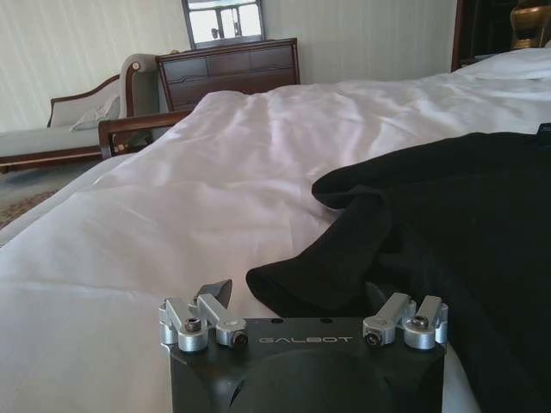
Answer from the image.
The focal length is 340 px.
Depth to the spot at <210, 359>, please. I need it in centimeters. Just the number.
11.5
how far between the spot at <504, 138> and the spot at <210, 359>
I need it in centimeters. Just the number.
37.3
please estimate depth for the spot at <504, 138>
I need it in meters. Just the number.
0.351
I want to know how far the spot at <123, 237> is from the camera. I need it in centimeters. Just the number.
26.5
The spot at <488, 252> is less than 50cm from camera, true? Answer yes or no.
Yes
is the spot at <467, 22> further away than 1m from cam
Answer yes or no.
Yes
